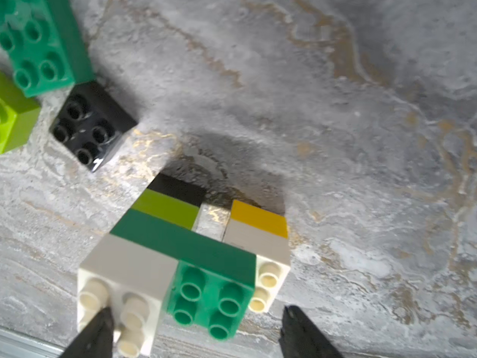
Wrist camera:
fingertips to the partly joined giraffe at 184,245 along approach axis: 1 in
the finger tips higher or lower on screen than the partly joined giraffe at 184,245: lower
